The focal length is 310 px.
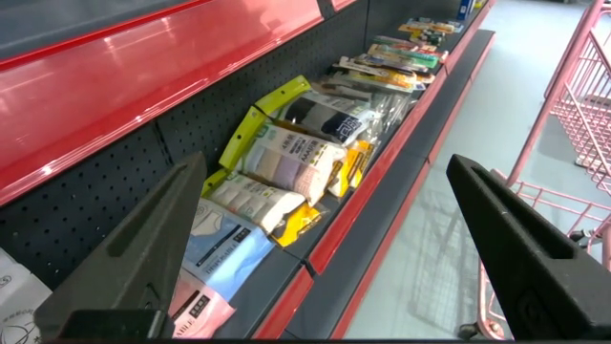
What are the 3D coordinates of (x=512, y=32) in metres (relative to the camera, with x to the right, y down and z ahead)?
(1.610, -1.145, 2.445)

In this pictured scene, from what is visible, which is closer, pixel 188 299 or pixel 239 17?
pixel 239 17

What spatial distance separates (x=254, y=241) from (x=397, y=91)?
2.040 ft

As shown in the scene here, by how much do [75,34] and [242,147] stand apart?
54.7cm

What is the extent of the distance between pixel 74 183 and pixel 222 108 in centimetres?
31.0

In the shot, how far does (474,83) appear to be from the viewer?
1902 mm

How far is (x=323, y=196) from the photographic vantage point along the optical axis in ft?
2.01

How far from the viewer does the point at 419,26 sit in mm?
1265

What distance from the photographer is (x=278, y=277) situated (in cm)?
50.4

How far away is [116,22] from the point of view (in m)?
0.14

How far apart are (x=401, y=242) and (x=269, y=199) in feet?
2.42

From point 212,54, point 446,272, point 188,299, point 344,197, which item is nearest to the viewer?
point 212,54

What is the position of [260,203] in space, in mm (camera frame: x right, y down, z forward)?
(-79, 43, 557)

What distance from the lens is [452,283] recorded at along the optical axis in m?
1.04

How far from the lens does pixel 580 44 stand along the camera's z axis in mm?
658

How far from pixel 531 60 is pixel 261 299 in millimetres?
2521

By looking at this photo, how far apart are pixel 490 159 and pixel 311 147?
1219 mm

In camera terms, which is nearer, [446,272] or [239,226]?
[239,226]

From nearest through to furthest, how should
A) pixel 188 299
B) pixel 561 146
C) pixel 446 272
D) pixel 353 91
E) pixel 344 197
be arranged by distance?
1. pixel 188 299
2. pixel 344 197
3. pixel 353 91
4. pixel 446 272
5. pixel 561 146

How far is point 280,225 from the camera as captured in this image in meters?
0.55

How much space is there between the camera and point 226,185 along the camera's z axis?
0.61 m

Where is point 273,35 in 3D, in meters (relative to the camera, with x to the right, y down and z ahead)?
(-0.021, -0.095, 0.208)

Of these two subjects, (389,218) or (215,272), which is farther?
(389,218)
